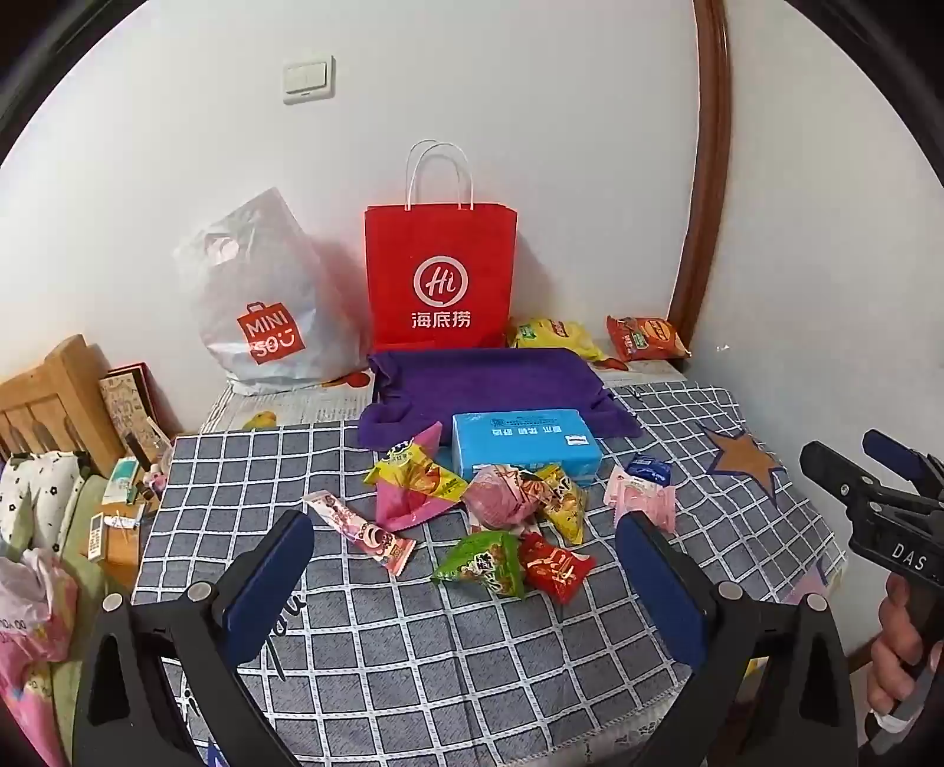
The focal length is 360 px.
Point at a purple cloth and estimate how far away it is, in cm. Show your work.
Pixel: (420, 390)
Endpoints: (376, 401), (604, 388)
Size in pixels = √((604 - 376)² + (401 - 388)²) = 228 px
Real size ≈ 33.6 cm
Depth = focal length · real size / size in pixels = 360 · 33.6 / 228 = 53.1 cm
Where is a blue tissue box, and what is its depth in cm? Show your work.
Pixel: (532, 441)
Endpoints: (452, 444), (599, 447)
Size in pixels = √((599 - 452)² + (447 - 444)²) = 147 px
Real size ≈ 16.0 cm
Depth = focal length · real size / size in pixels = 360 · 16.0 / 147 = 39.2 cm
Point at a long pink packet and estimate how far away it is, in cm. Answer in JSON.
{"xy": [391, 550], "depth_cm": 31.4}
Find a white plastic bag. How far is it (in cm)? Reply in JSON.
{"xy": [273, 320], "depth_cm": 47.4}
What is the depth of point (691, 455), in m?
0.448
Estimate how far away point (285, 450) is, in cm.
42.4
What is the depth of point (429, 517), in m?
0.352
